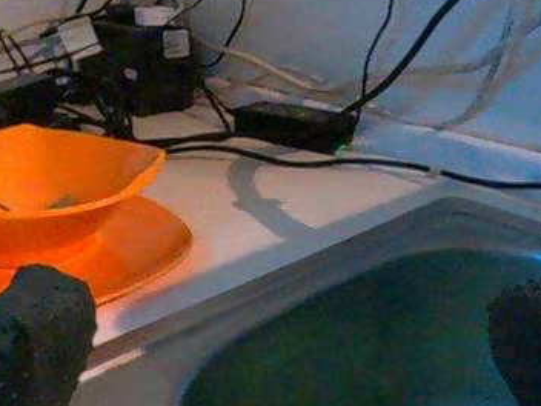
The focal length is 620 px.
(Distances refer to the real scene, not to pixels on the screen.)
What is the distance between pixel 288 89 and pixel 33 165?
12.70 inches

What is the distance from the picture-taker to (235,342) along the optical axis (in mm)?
342

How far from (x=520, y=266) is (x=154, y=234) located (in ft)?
0.863

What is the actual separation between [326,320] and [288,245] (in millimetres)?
71

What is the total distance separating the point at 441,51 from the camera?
55.4 centimetres

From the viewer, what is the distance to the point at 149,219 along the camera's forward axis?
457mm

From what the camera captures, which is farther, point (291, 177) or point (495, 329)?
point (291, 177)

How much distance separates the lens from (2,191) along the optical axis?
46.7 centimetres

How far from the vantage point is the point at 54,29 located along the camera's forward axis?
2.518ft

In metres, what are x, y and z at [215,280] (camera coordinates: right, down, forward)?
(-0.035, 0.051, 0.397)

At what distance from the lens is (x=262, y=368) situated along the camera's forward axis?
1.176ft

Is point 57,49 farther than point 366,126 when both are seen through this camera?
Yes

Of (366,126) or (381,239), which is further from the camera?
(366,126)

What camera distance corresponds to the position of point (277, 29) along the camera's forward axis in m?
0.702

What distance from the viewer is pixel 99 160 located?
473mm

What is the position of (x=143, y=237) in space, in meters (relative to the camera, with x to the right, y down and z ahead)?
(-0.090, 0.025, 0.435)

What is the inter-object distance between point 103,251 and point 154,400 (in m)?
0.159

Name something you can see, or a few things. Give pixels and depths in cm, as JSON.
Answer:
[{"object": "power adapter", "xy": [294, 122], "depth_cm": 64.9}]
